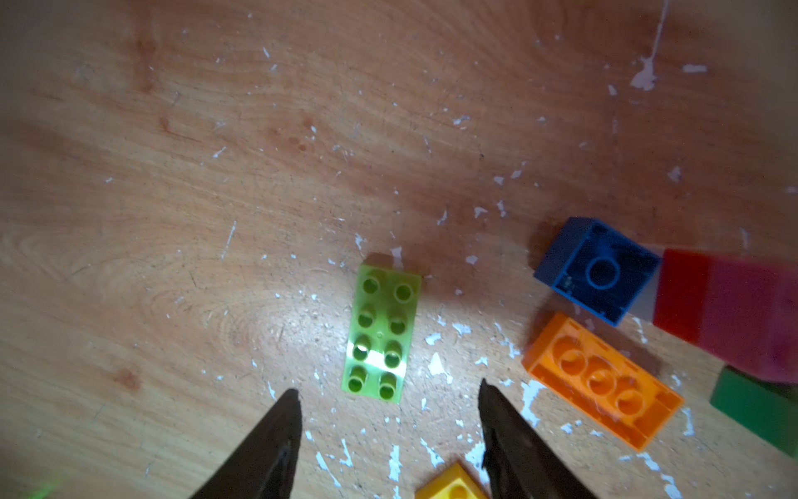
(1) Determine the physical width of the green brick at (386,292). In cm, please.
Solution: 3.1 cm
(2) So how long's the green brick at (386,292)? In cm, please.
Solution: 6.1 cm
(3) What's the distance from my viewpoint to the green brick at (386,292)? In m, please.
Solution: 0.138 m
